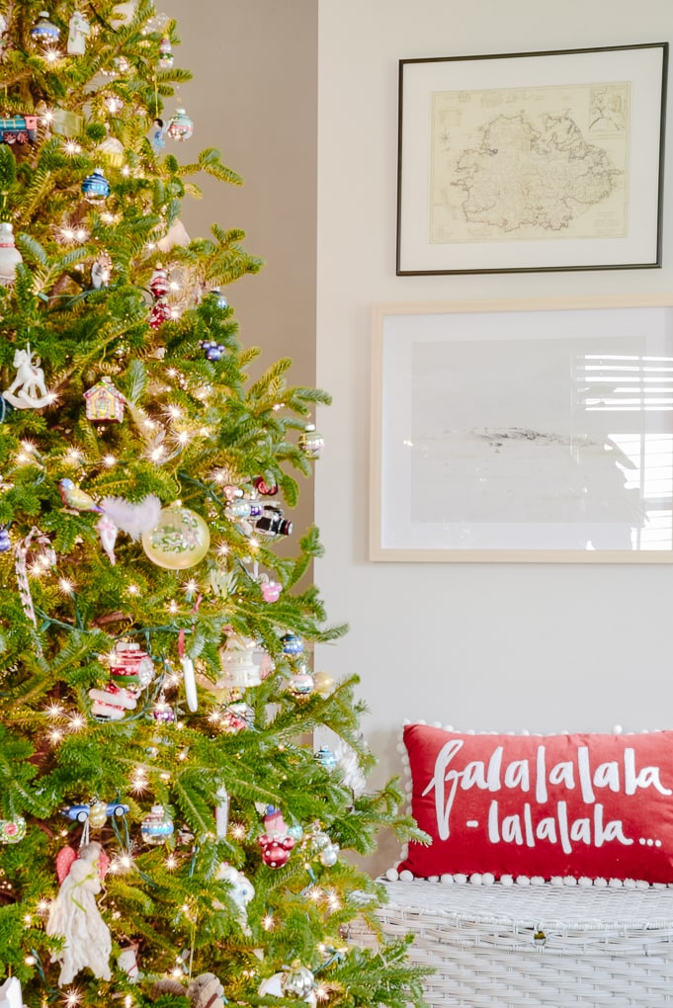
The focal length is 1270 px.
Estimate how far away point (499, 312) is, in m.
2.24
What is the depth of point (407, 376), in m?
2.28
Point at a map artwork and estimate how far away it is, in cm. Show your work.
Position in the image: (530, 162)
Opposite edges: (431, 179), (629, 148)
Apparent span = √((629 − 431)² + (179 − 148)²) = 200 px
Actual span ≈ 35.1 cm
Depth = focal length × actual span / apparent span = 1270 × 35.1 / 200 = 222.9 cm
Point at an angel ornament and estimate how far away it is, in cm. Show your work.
Position in the image: (81, 917)
Opposite edges: (70, 981), (87, 844)
Apparent span = √((87 − 70)² + (981 − 844)²) = 138 px
Actual span ≈ 15.1 cm
Depth = focal length × actual span / apparent span = 1270 × 15.1 / 138 = 139.0 cm
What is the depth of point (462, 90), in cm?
225.3
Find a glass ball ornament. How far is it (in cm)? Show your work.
Position in the image: (177, 539)
Opposite edges: (151, 559), (203, 519)
Apparent span = √((203 − 151)² + (559 − 519)²) = 66 px
Actual span ≈ 7.3 cm
Depth = focal length × actual span / apparent span = 1270 × 7.3 / 66 = 140.5 cm
